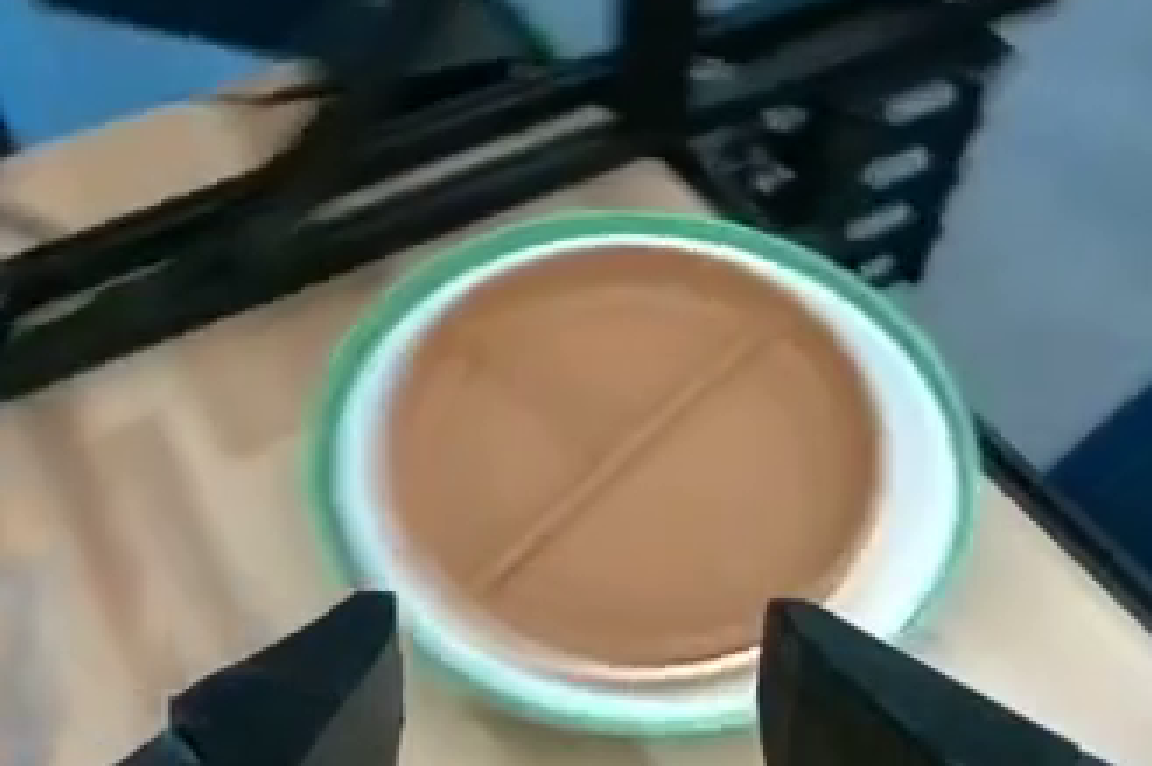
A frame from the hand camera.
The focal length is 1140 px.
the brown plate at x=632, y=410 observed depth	447 mm.
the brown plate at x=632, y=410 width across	182 mm.
